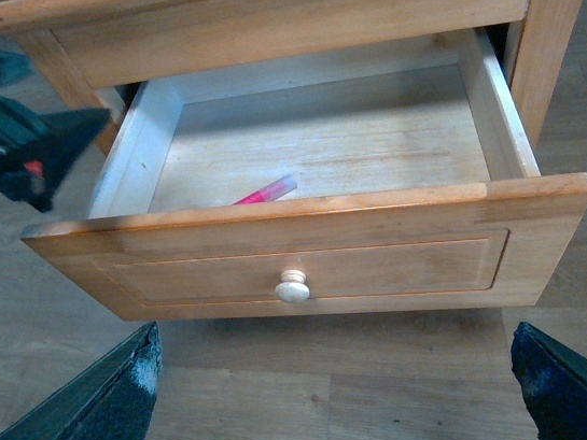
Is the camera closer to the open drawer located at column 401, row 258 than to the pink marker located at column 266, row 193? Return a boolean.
true
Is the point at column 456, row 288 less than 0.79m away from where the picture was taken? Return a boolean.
true
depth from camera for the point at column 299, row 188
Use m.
Maybe 0.424m.
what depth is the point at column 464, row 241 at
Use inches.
The camera is 10.6in from the point at column 464, row 241.
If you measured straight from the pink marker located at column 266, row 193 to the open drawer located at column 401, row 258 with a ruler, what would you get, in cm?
Best guess: 15.4cm.
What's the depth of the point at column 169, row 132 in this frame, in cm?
Approximately 50.6cm.
